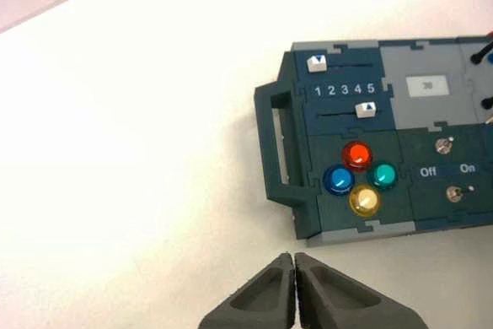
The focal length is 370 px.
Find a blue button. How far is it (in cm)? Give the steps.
Pixel: (338, 179)
Endpoints: (326, 170), (349, 190)
Size in the image = √((349 − 326)² + (190 − 170)²) = 30 px
True size ≈ 3.0 cm
Distance from the camera = focal length × true size ÷ size in the image = 370 × 3.0 ÷ 30 = 37.0 cm
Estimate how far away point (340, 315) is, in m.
0.085
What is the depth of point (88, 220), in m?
0.415
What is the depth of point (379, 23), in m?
0.513
